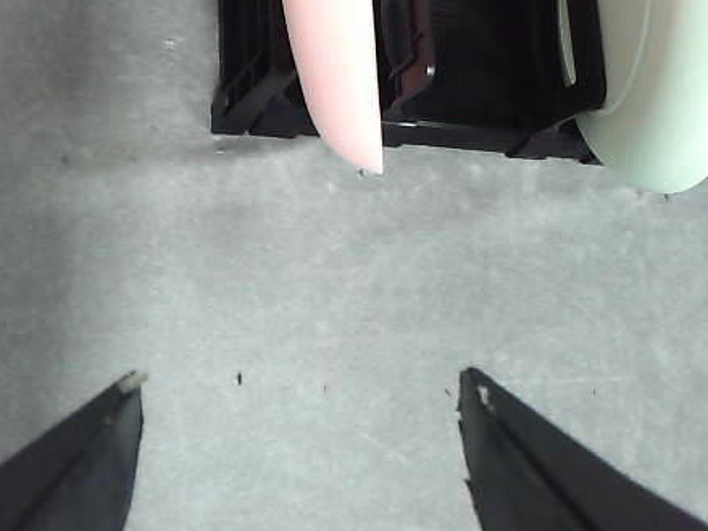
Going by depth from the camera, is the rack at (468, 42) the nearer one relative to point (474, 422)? No.
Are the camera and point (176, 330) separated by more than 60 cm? No.
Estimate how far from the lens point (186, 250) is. Depth: 33.0 cm.
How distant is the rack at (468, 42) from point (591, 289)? About 15.8 cm.
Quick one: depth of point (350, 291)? The depth is 36.6 cm.
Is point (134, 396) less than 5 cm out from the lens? No.
